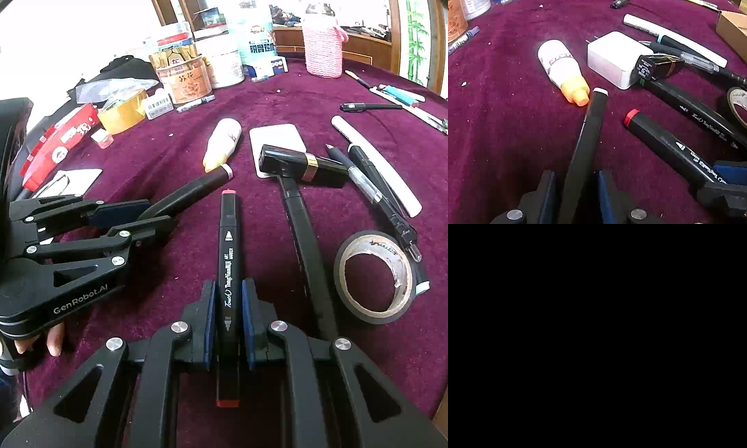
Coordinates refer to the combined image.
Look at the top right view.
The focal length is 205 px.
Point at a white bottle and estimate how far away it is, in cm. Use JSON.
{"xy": [564, 70], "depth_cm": 15.9}
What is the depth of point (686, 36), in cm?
23.4
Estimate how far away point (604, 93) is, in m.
0.15
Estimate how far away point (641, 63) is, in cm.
14.6
